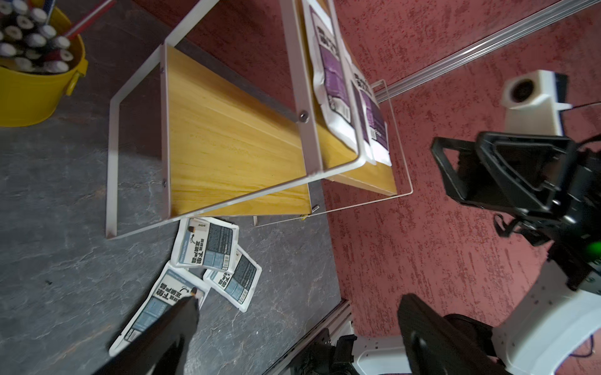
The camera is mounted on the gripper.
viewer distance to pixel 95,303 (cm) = 27.0
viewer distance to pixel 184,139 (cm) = 24.6
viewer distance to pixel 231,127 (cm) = 31.3
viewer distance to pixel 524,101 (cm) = 22.8
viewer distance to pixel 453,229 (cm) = 69.8
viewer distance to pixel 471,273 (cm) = 66.2
